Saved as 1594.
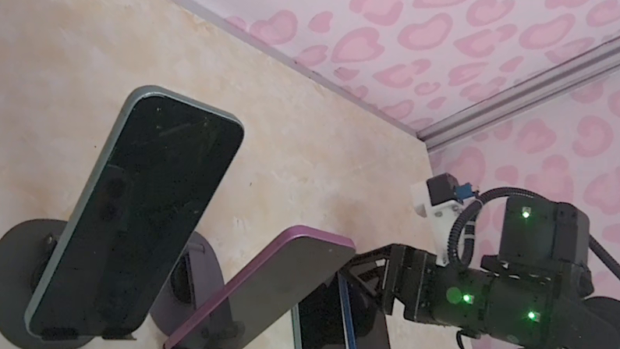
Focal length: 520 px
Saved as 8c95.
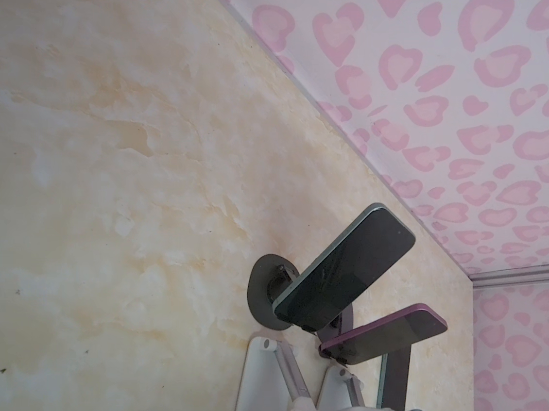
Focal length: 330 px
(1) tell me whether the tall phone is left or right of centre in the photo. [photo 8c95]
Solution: Right
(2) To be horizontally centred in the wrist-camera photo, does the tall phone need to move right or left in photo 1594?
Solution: Right
